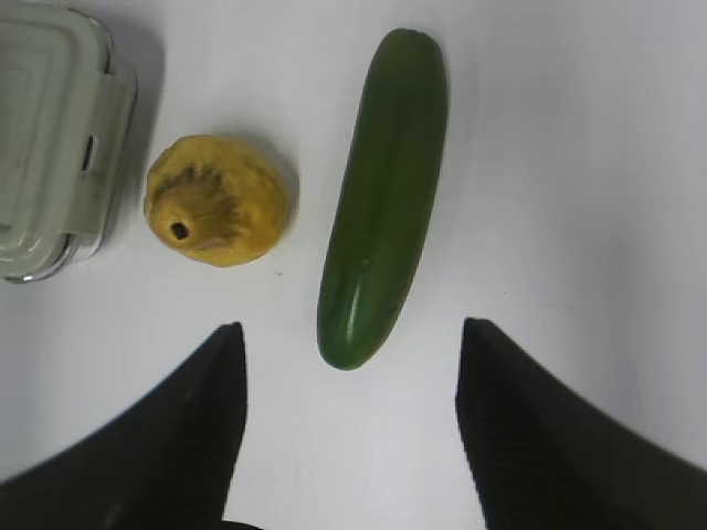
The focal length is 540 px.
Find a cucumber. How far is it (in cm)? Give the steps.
Pixel: (382, 197)
Edge pixels: (349, 369), (423, 33)
Span in the image = √((423 - 349)² + (369 - 33)²) = 344 px
Actual span ≈ 17.3 cm
Distance = focal length × actual span / span in the image = 540 × 17.3 / 344 = 27.2 cm
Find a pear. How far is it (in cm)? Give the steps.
Pixel: (218, 199)
Edge pixels: (146, 188), (290, 212)
Span in the image = √((290 - 146)² + (212 - 188)²) = 146 px
Actual span ≈ 7.2 cm
Distance = focal length × actual span / span in the image = 540 × 7.2 / 146 = 26.6 cm
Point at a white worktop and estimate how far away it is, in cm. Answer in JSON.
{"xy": [586, 166], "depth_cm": 28.2}
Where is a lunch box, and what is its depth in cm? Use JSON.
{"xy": [51, 138], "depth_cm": 27.5}
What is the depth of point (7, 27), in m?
0.28
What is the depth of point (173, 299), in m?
0.33
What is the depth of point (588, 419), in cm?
8.0
